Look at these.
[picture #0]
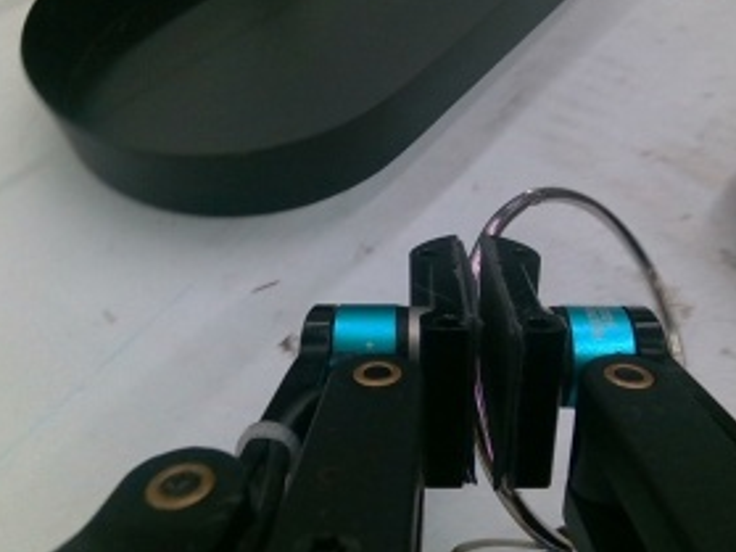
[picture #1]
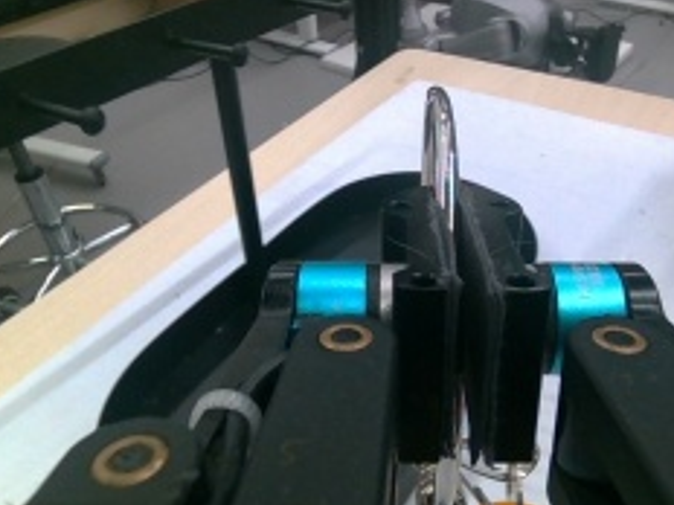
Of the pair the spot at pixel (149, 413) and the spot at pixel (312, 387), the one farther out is the spot at pixel (149, 413).
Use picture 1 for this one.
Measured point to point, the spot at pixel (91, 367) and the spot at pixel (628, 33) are two thousand four hundred ten millimetres apart.
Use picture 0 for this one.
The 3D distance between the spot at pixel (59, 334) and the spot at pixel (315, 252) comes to eighty-one millimetres.
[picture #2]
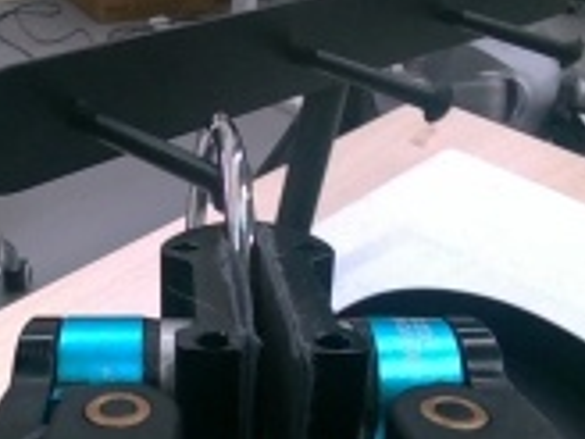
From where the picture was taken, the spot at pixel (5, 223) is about one thousand four hundred eighty-nine millimetres away.
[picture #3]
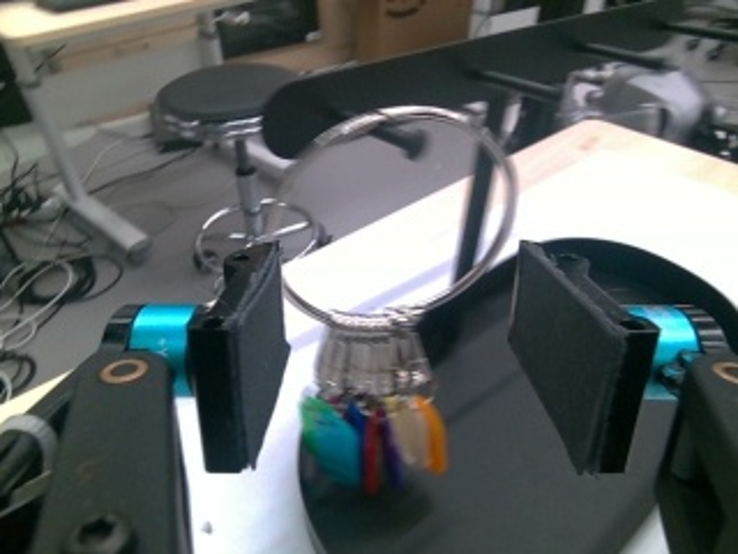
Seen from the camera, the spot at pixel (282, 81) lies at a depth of one thousand forty-three millimetres.
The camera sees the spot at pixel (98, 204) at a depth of one thousand four hundred ninety-nine millimetres.
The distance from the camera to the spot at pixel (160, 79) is one thousand five hundred seventy-four millimetres.
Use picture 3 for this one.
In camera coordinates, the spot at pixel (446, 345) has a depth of three hundred twenty-eight millimetres.
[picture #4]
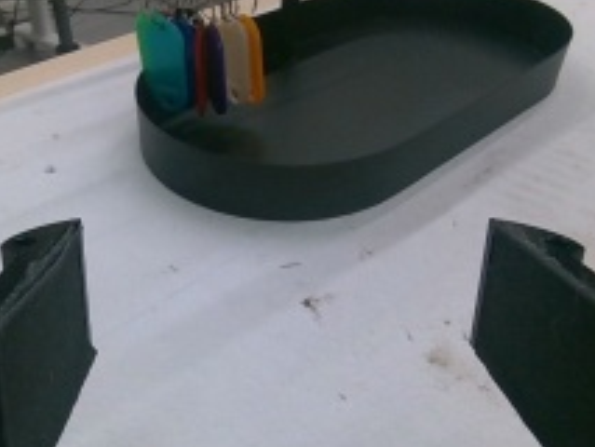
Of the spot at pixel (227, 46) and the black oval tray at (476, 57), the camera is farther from the black oval tray at (476, 57).
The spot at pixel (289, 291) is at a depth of two hundred forty millimetres.
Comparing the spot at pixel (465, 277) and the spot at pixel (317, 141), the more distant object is the spot at pixel (317, 141).
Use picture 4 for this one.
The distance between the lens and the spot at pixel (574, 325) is eighty-seven millimetres.
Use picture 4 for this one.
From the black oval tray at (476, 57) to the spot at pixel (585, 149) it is one hundred twenty-two millimetres.
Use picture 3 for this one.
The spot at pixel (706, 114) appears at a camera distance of one thousand six hundred ninety-one millimetres.
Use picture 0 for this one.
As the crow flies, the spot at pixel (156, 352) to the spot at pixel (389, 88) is one hundred thirty-six millimetres.
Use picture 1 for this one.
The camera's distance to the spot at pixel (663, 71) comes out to one thousand nine hundred ninety-seven millimetres.
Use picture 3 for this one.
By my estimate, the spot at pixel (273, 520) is two hundred forty-four millimetres from the camera.
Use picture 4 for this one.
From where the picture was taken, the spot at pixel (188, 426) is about one hundred eighty-nine millimetres away.
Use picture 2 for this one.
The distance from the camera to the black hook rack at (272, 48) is one hundred eighty-nine millimetres.
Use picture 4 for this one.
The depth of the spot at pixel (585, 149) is three hundred thirty-nine millimetres.
